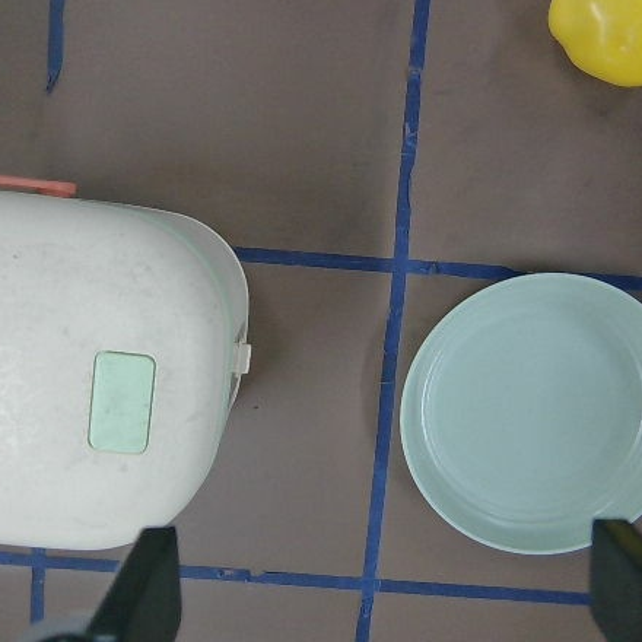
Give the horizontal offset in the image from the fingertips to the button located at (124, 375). Left by 10.2 centimeters
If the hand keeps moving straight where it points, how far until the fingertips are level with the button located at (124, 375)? 13.6 centimeters
